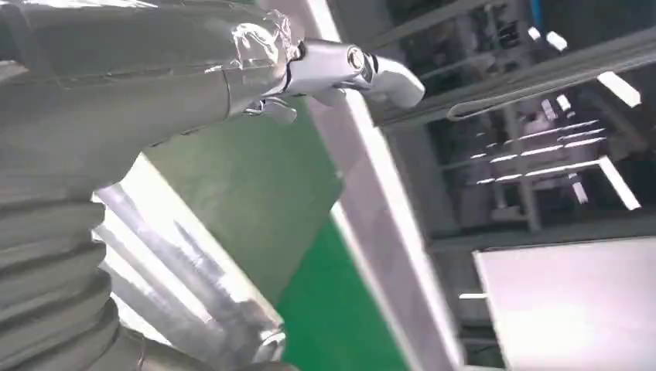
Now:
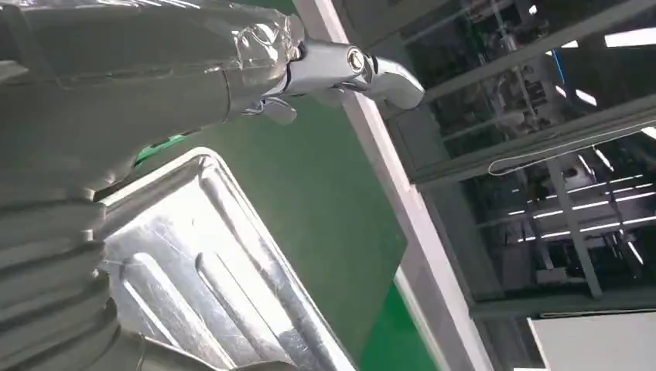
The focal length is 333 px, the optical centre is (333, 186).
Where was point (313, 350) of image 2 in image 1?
[212, 285]
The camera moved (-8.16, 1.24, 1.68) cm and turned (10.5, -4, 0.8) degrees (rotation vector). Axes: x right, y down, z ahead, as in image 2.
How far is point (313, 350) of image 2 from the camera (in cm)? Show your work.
In image 1: (212, 285)
Lens distortion: small
With the camera's turn undone = (212, 285) rotated by (-10.5, 4, -0.8) degrees = (232, 354)
Parallax in x = 232 - 313 = -81 px
Pixels from centre = 232 - 333 = -101 px
Depth = (focal length · move right - pixels from centre · move ahead) / parallax = (333 · (-8.16) - (-101) · 1.68) / (-81) = (-2717.28 - (-169.68)) / (-81) = -2547.6 / (-81) = 31.5 cm
